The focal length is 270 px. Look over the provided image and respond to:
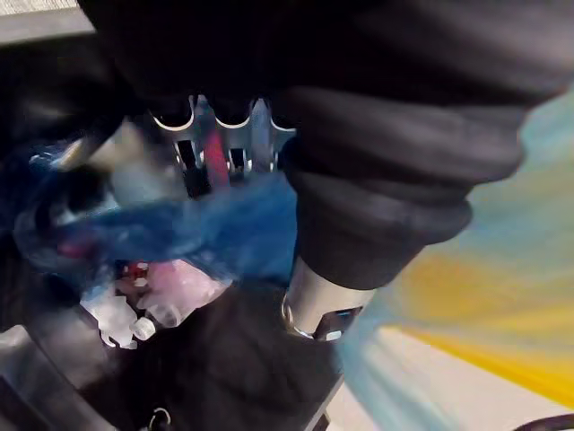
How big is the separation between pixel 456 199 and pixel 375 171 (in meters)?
0.024

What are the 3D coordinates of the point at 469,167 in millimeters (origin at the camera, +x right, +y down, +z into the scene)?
(39, -13, 61)

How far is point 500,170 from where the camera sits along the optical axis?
0.209 ft

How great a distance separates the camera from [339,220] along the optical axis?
0.069 meters

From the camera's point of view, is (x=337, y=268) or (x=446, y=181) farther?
(x=337, y=268)

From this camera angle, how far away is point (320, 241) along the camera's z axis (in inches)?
2.97

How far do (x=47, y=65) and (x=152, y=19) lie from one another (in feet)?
0.468

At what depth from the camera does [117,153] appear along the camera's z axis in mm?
214

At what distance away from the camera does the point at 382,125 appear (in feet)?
0.200

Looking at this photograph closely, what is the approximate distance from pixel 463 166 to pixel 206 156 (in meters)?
0.131

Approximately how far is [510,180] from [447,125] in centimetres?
20.5

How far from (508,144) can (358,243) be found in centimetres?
4.1

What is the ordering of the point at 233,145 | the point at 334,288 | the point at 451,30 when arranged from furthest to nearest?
the point at 233,145, the point at 334,288, the point at 451,30

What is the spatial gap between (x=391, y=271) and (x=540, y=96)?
56 millimetres

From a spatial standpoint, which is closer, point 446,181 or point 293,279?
point 446,181

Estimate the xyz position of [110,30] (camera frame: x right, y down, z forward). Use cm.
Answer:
(-4.2, -4.4, 6.2)

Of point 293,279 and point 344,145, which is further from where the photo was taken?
point 293,279

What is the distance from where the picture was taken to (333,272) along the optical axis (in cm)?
8.8

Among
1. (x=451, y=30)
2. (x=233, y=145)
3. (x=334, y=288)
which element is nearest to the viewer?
(x=451, y=30)

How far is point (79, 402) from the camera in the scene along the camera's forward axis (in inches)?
6.46

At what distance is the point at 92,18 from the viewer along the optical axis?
5.9cm

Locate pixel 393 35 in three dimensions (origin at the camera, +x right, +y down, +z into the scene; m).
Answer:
(0.017, -0.032, 0.046)

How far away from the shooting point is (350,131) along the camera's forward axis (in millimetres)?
60
